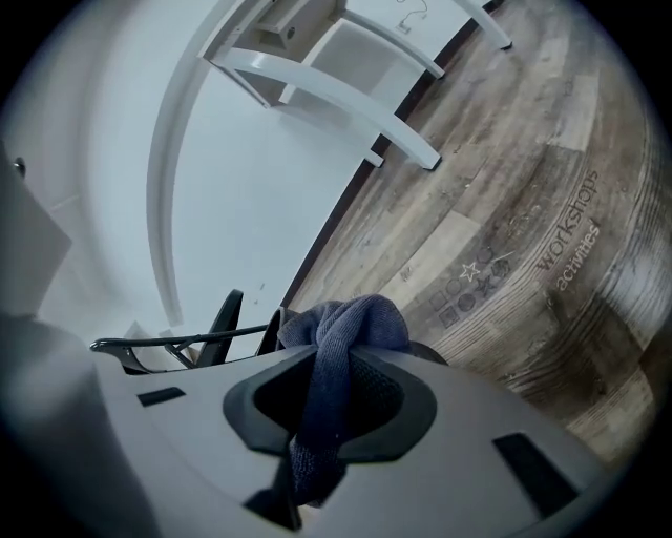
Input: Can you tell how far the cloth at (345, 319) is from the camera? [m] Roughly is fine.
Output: 0.10 m.
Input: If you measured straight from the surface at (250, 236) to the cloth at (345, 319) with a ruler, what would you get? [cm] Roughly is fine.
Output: 126 cm.
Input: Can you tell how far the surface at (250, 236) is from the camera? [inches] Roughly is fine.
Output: 45 in.
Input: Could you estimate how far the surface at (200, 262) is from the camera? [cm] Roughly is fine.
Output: 124 cm.
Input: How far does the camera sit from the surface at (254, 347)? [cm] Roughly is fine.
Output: 212 cm.
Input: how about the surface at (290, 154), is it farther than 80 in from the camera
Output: No.
